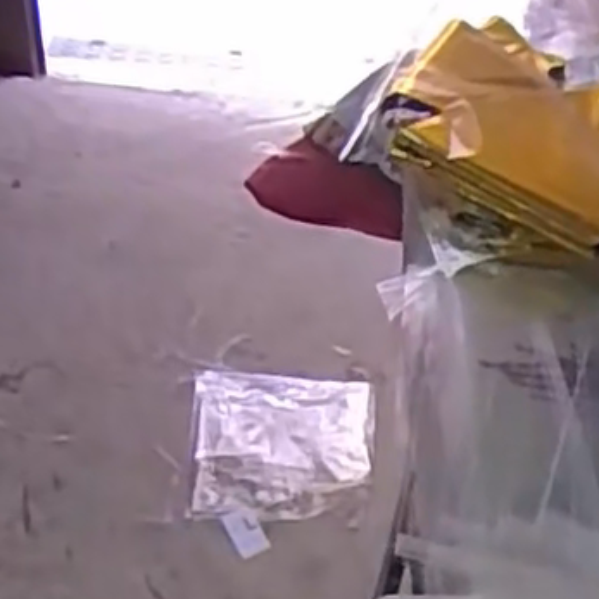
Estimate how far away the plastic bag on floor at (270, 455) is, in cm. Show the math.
Edges: (193, 446), (372, 446)
Physical size ≈ 23.4 cm
Size in pixels = 372 - 193 = 179 px
Focal length ≈ 1100 px
Depth = focal length × physical size / size in pixels = 1100 × 23.4 / 179 = 143.8 cm
